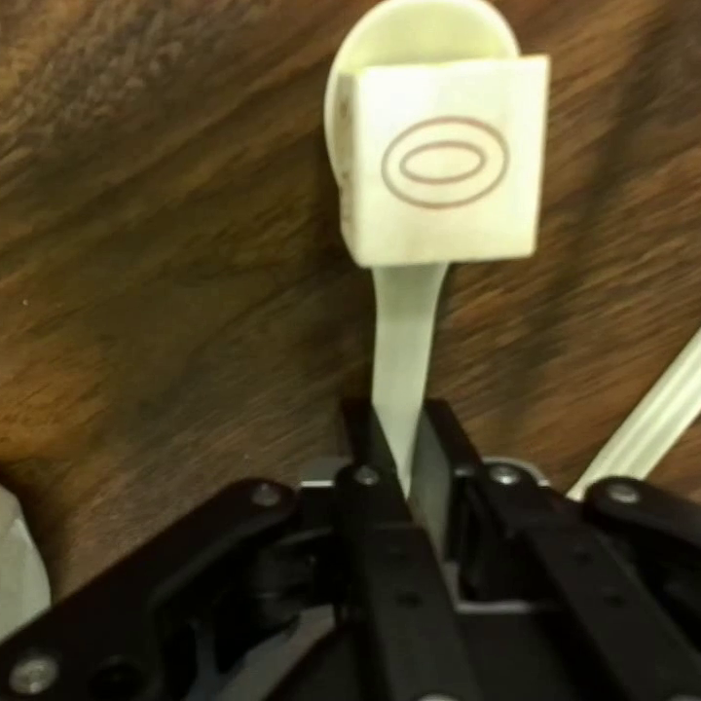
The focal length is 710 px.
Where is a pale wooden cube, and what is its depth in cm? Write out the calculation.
Location: (441, 123)
Opposite edges: (438, 64), (450, 261)
Size in pixels = sqrt((450 - 438)**2 + (261 - 64)**2) = 197 px
Real size ~ 3.1 cm
Distance from the camera = focal length * real size / size in pixels = 710 * 3.1 / 197 = 11.2 cm
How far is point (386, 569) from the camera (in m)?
0.095
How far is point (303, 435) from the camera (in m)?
0.181
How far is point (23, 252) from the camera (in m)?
0.161
